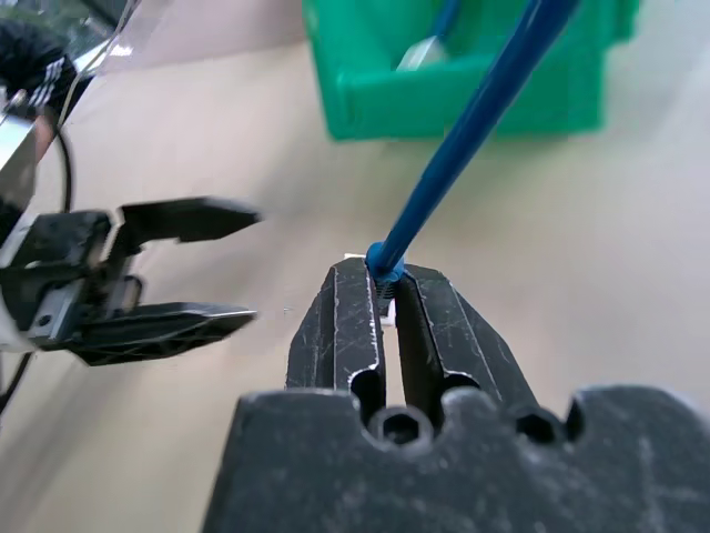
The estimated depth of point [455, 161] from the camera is 6.9cm.
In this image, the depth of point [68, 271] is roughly 19.1cm.
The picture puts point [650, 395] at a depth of 5.0cm.
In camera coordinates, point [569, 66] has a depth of 14.9cm.
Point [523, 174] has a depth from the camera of 19.3cm.
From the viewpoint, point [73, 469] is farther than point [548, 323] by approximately 11.4cm.
